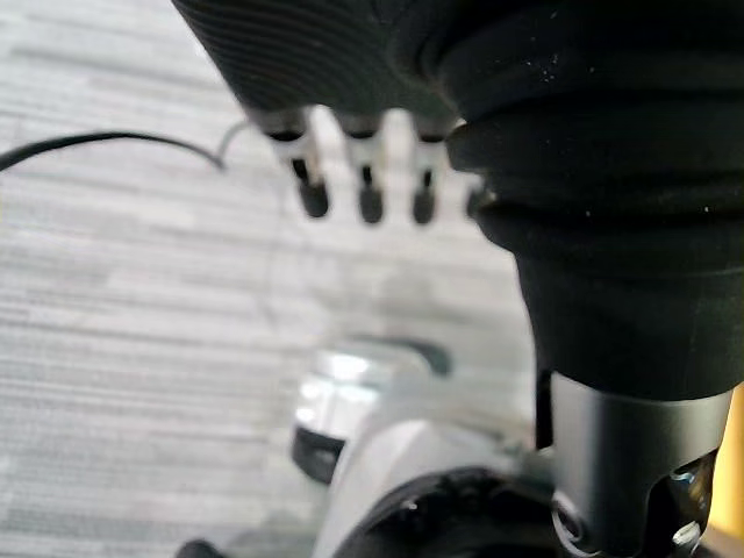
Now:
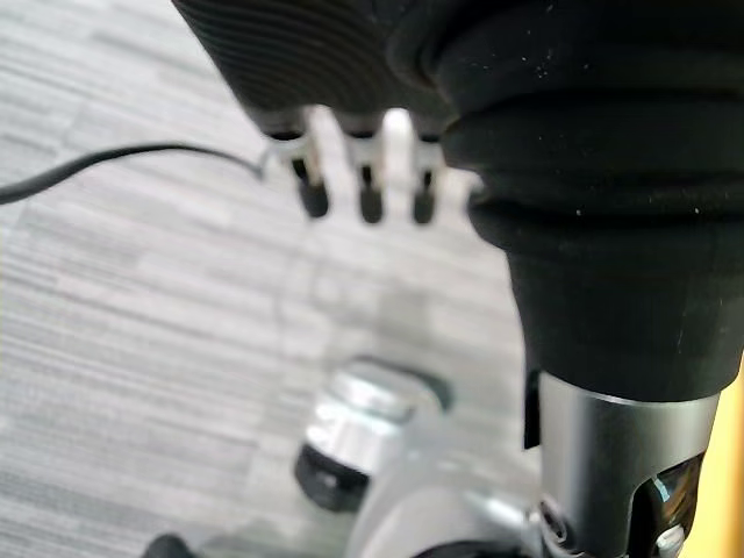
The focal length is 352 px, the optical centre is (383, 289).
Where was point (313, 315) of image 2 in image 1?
[298, 304]
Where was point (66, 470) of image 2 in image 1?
[80, 497]
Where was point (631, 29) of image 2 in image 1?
on the gripper
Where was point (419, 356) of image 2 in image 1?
[411, 326]
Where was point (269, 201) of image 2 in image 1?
[231, 195]
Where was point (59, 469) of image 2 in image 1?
[73, 497]
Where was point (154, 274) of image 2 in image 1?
[127, 290]
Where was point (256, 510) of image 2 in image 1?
[276, 502]
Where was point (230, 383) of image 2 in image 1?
[227, 384]
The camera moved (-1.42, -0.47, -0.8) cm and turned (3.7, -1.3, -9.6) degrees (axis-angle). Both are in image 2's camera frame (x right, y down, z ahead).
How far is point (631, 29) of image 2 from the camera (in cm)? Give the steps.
Match in image 1: it moves with the camera, so can't triangulate
Depth: about 4.6 cm
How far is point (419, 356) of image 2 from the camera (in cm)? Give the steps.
Match in image 1: (411, 326)
Lens distortion: small
With the camera's turn undone = (411, 326) rotated by (-3.7, 1.3, 9.6) degrees = (411, 354)
Parallax in x = 411 - 419 = -8 px, too small to triangulate
Depth: about 60.0 cm
